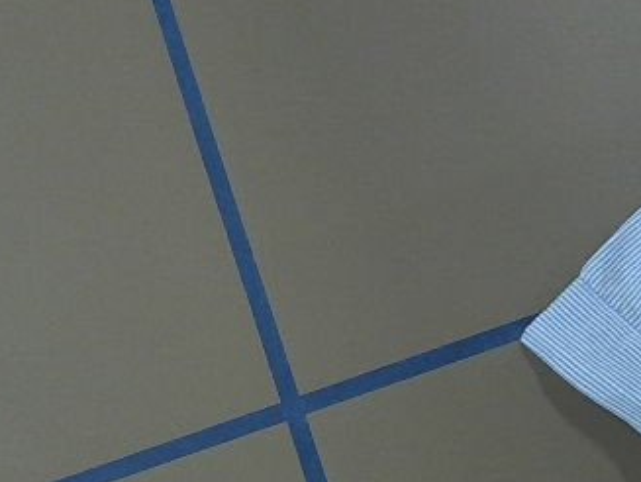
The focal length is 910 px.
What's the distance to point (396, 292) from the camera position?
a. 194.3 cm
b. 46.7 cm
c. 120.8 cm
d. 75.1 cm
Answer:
b
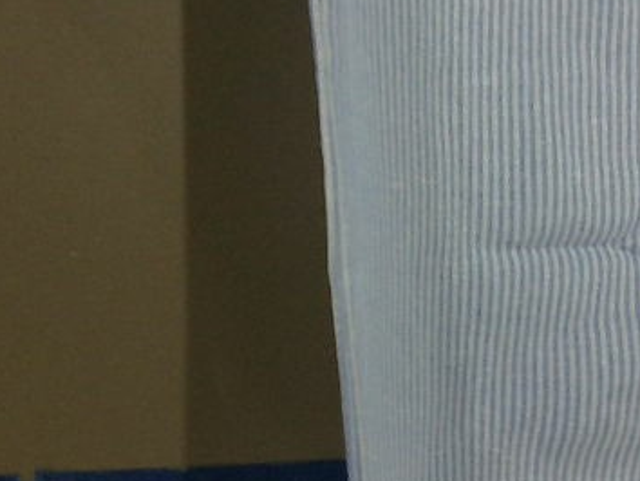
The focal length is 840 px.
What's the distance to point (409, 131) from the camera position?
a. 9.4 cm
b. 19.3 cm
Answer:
b
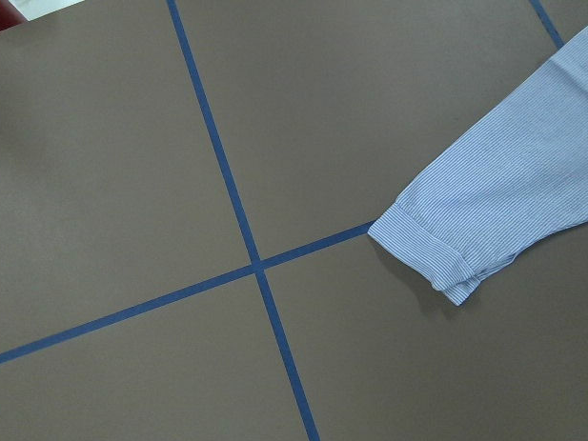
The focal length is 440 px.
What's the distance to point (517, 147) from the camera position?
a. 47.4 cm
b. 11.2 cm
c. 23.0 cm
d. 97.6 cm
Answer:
a
